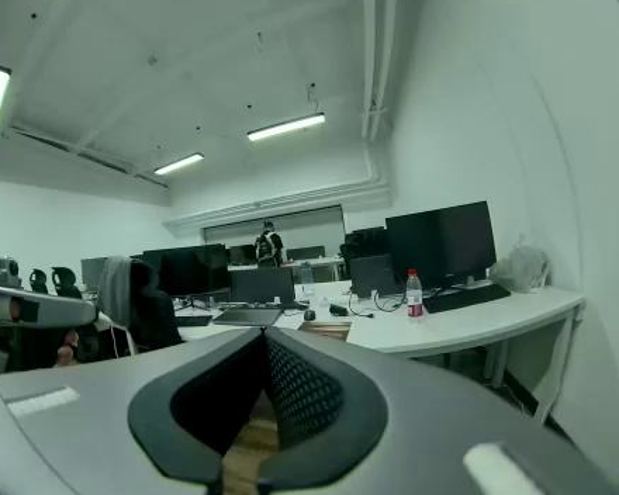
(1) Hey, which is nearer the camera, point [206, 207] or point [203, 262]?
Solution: point [203, 262]
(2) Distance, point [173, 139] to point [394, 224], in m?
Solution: around 4.20 metres
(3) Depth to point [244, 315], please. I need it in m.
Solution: around 1.16 metres
